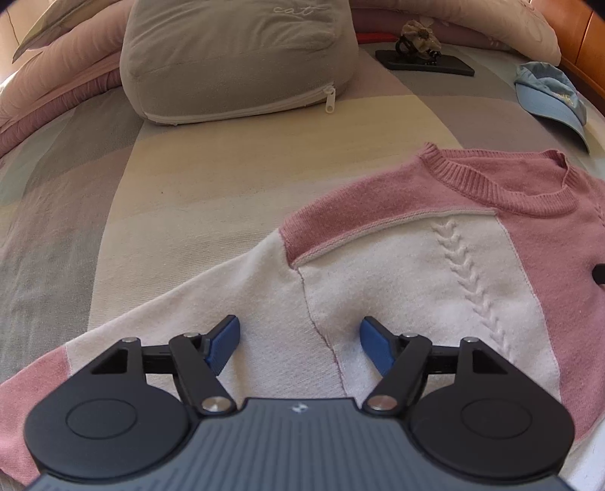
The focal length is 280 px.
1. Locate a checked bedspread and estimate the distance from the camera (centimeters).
(235, 181), 22.5 cm
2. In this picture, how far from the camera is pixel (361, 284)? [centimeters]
16.5
